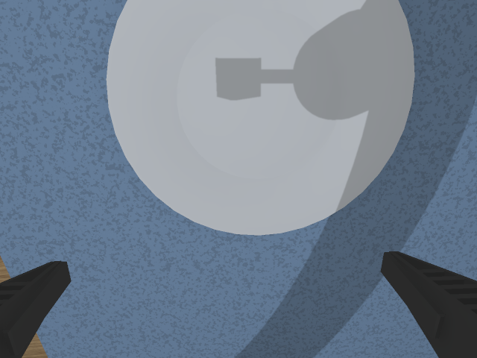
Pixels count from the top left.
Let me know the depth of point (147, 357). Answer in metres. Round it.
I'd say 0.41 m.
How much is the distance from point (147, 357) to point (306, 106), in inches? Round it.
Best guess: 15 in.
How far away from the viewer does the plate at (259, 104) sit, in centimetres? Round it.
Around 28 cm.
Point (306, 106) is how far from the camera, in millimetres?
Point (306, 106) sits about 285 mm away.
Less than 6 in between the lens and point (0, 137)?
no
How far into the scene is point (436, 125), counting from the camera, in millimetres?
299 mm, roughly.
